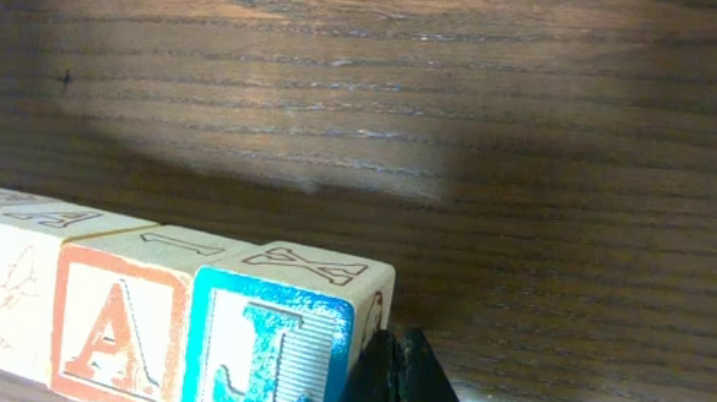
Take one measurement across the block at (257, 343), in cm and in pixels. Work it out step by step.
True size ≈ 2.9 cm
Edges: (191, 330), (354, 363)
Size in the image = √((354 - 191)² + (363 - 330)²) = 166 px
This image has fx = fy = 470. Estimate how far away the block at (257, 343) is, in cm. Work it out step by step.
Distance = focal length × true size / size in the image = 470 × 2.9 / 166 = 8.2 cm
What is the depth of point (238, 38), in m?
0.110
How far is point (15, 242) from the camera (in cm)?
9.0
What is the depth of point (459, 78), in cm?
9.9
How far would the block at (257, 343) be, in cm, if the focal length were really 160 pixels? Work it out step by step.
Distance = focal length × true size / size in the image = 160 × 2.9 / 166 = 2.8 cm
